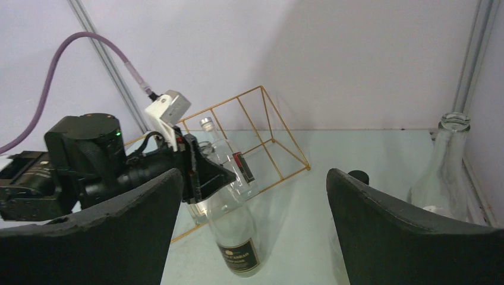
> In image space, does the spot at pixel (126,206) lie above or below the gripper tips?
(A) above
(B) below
(B)
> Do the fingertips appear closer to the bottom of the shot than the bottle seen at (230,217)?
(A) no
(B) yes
(A)
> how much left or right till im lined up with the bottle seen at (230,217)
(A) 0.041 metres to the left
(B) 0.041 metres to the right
(A)
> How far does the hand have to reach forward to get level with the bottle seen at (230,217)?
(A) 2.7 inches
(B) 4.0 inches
(B)
